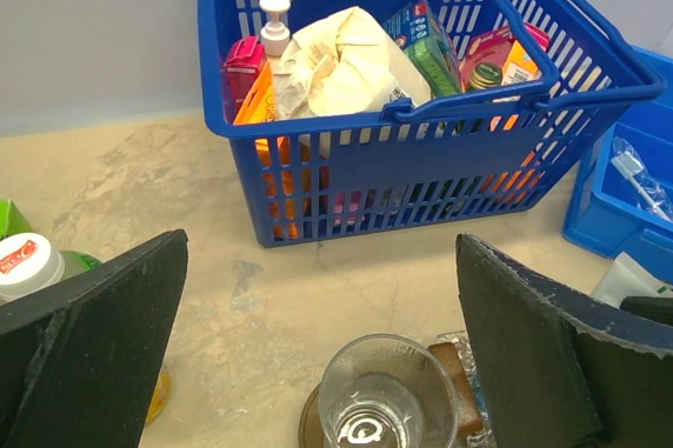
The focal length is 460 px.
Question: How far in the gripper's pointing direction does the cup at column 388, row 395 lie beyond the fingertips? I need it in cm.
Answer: 1.1 centimetres

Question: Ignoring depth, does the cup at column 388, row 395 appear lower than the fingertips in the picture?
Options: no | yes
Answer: yes

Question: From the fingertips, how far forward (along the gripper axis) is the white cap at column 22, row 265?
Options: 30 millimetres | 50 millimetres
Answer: 30 millimetres

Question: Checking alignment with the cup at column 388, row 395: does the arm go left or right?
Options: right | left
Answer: right

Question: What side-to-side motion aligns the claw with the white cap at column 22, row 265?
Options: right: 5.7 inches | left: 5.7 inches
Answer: left: 5.7 inches

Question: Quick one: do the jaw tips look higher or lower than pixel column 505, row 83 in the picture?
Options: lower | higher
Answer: lower

